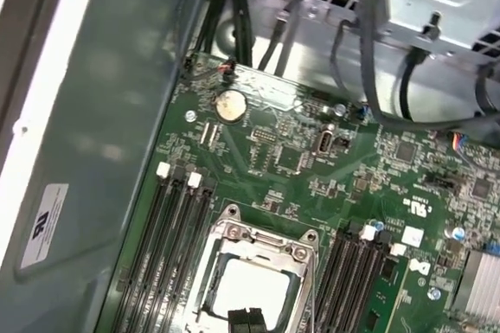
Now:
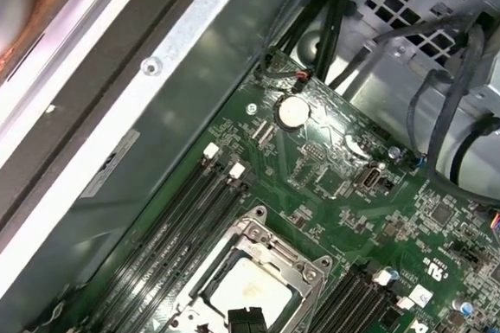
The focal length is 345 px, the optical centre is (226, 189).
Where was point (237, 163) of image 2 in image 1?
[192, 172]
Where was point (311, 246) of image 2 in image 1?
[293, 225]
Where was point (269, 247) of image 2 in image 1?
[252, 241]
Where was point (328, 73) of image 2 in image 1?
[253, 56]
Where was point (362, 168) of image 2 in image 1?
[314, 135]
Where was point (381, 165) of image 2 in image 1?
[331, 126]
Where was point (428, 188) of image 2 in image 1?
[384, 132]
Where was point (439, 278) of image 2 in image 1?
[424, 214]
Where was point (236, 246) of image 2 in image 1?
[221, 251]
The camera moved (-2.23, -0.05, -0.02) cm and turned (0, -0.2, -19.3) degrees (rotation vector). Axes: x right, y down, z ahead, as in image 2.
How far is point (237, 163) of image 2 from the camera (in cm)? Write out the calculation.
Same point in image 1: (192, 172)
Lens distortion: small
With the camera's turn undone = (192, 172) rotated by (0, 0.2, 19.3) degrees = (201, 162)
Parallax in x = 201 − 237 = -36 px
Pixels from centre = 201 − 226 = -25 px
Depth = (focal length × move right − pixels from centre × move ahead) / parallax = (345 × (-2.23) − (-25) × (-0.02)) / (-36) = (-769.35 − 0.5) / (-36) = -769.85 / (-36) = 21.4 cm
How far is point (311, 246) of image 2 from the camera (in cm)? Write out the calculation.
Same point in image 1: (293, 225)
Lens distortion: small
With the camera's turn undone = (293, 225) rotated by (0, 0.2, 19.3) degrees = (279, 245)
Parallax in x = 279 − 311 = -32 px
Pixels from centre = 279 − 226 = 53 px
Depth = (focal length × move right − pixels from centre × move ahead) / parallax = (345 × (-2.23) − 53 × (-0.02)) / (-32) = (-769.35 − (-1.06)) / (-32) = -768.29 / (-32) = 24.0 cm
